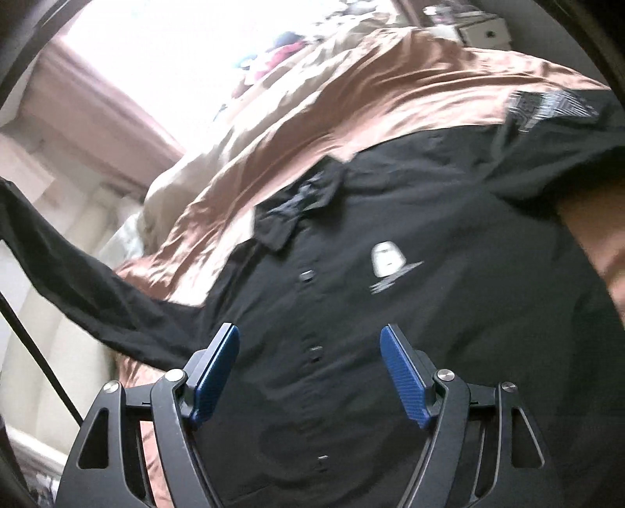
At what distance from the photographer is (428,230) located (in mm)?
203

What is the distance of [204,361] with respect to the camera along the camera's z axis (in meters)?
0.08

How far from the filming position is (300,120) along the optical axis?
594mm

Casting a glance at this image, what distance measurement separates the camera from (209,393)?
0.228 ft

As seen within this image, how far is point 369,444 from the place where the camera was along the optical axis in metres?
0.15

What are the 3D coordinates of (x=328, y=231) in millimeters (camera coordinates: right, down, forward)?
(28, -41, 311)

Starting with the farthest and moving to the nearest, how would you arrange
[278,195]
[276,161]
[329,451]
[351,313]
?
[276,161] > [278,195] > [351,313] > [329,451]

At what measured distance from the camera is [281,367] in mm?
238

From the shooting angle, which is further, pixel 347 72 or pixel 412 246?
pixel 347 72

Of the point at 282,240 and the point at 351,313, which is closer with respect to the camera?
the point at 351,313

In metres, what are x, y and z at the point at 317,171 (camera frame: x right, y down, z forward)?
(0.019, -0.160, 0.405)

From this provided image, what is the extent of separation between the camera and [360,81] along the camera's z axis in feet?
1.62

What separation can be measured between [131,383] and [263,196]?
28.79 inches

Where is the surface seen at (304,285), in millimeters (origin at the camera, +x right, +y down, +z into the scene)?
(-3, 26, 283)

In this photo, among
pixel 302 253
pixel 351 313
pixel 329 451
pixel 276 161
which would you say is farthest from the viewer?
pixel 276 161

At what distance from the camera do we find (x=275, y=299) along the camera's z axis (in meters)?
0.30

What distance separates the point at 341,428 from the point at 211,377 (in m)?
0.16

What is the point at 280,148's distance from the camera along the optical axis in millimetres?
640

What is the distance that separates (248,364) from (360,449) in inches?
6.27

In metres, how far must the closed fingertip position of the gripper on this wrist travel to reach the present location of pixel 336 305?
0.12

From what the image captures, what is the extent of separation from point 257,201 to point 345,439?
57.0 centimetres

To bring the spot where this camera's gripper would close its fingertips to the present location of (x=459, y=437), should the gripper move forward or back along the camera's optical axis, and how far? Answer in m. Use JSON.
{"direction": "back", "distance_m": 0.088}

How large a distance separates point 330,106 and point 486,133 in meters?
0.46

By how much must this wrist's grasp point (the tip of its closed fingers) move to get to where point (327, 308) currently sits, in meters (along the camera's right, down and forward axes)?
(0.020, 0.010, 0.117)

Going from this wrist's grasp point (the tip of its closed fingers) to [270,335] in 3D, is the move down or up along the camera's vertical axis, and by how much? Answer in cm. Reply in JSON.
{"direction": "down", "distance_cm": 4.8}

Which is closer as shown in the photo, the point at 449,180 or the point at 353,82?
the point at 449,180

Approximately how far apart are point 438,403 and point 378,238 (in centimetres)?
20.1
